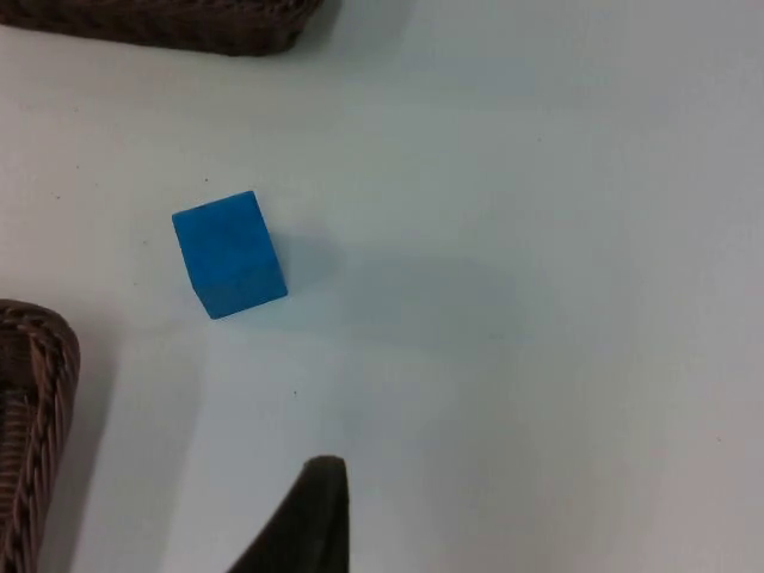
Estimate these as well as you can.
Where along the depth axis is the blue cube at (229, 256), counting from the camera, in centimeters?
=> ~40.3 centimeters
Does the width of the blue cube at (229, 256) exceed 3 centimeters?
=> yes
